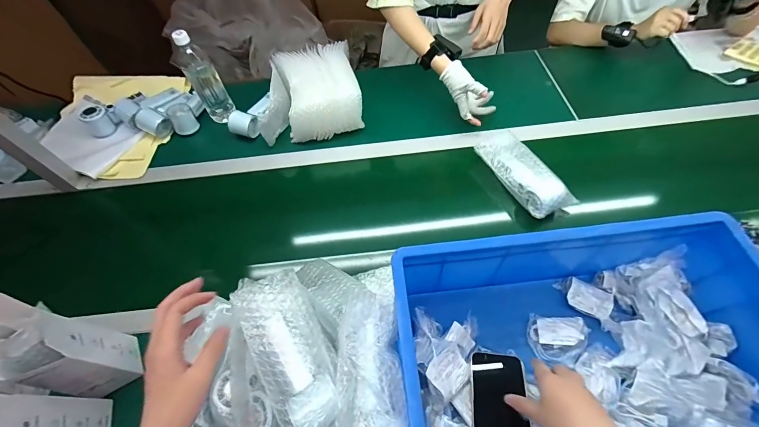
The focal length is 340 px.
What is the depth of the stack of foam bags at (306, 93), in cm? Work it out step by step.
Edges: (318, 44), (317, 140)
Actual size ≈ 22.9 cm
Size in pixels = √((318 − 317)² + (140 − 44)²) = 96 px
Depth = focal length × actual size / size in pixels = 340 × 22.9 / 96 = 81.1 cm
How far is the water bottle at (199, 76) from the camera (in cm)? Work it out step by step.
Edges: (173, 31), (228, 118)
Actual size ≈ 24.4 cm
Size in pixels = √((228 − 173)² + (118 − 31)²) = 103 px
Depth = focal length × actual size / size in pixels = 340 × 24.4 / 103 = 80.5 cm
